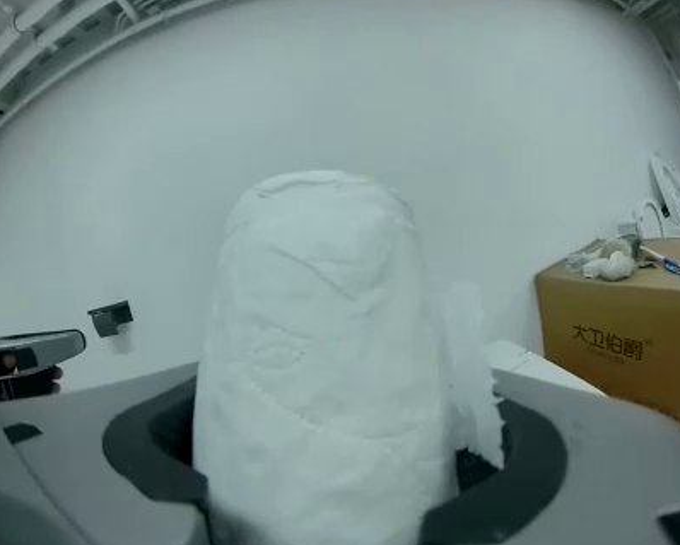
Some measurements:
**Question:** What's the z-distance of the point at (503,282) from the camera? No need to be exact.
**Answer:** 113 cm

**Question:** Can you tell how far the point at (451,279) is from the camera? No need to be exact.
**Answer:** 110 cm

**Question:** How far is the point at (503,282) located from the point at (453,163)? No need to be exact.
**Answer:** 61 cm

**Question:** The point at (193,106) — depth? No need to be exact.
**Answer:** 92 cm

**Question:** how far is it the point at (363,33) to the point at (211,77)
No need to be exact.
**Answer:** 79 cm

**Question:** From this vantage point, how far off is the point at (453,163)? No need to be exact.
**Answer:** 105 cm

